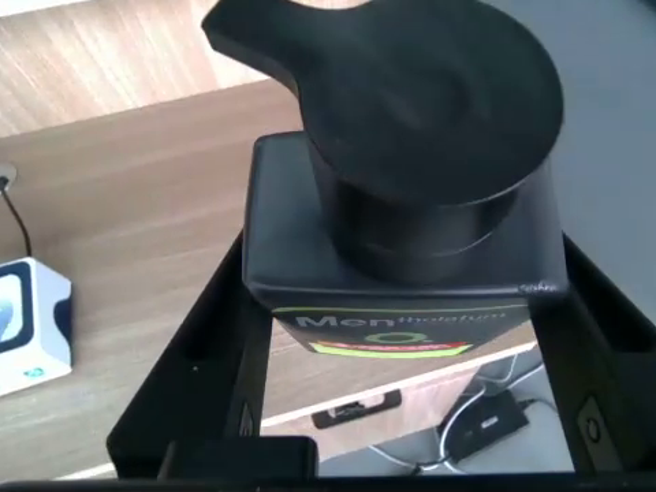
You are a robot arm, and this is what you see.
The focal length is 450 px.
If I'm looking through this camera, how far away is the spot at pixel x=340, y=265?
approx. 8.8 centimetres
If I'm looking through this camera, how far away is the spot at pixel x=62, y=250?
approx. 55.5 centimetres
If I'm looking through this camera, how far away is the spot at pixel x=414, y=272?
approx. 8.0 centimetres
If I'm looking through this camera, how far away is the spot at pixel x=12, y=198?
approx. 59.8 centimetres
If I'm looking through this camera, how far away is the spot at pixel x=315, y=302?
approx. 9.2 centimetres
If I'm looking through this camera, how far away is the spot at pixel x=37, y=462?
approx. 42.9 centimetres
